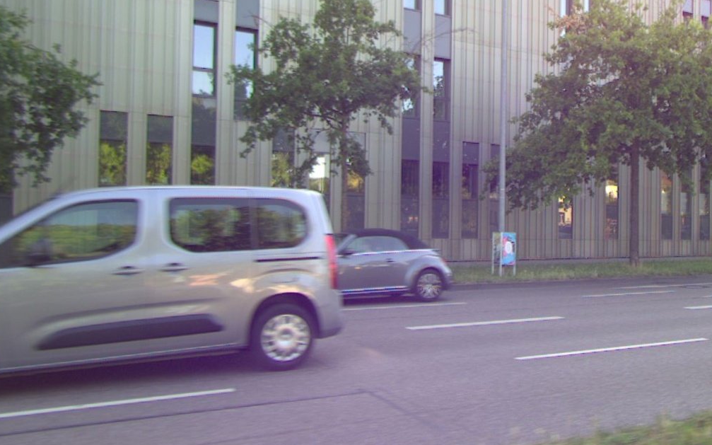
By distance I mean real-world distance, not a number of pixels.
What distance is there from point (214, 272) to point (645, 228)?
28.1 m

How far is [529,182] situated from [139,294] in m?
20.1

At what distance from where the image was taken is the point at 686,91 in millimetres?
21951

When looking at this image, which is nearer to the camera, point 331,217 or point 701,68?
point 331,217

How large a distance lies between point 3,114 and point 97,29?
226 inches

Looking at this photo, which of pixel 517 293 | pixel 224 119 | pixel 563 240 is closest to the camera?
pixel 517 293

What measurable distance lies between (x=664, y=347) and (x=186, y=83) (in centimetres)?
1873

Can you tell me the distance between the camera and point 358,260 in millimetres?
7511

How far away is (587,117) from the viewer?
19899 millimetres

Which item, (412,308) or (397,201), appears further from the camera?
(397,201)

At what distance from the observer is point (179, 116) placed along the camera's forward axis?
2305cm

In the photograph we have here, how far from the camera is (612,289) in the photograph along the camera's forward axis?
50.9ft

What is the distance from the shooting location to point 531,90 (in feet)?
74.4

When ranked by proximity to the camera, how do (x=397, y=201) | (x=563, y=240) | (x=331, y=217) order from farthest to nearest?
(x=563, y=240) > (x=397, y=201) > (x=331, y=217)

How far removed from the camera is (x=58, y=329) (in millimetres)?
6376

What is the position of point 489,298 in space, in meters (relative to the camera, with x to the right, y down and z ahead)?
(2.65, 1.46, 13.60)

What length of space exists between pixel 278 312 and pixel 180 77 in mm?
17412

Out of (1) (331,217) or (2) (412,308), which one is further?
(2) (412,308)

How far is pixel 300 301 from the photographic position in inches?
286

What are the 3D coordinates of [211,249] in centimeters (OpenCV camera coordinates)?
(-135, 24, 695)

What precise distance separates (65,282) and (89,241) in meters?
0.39

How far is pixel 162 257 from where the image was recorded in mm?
6684

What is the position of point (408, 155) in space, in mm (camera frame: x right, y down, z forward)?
(2001, -2427, 26287)
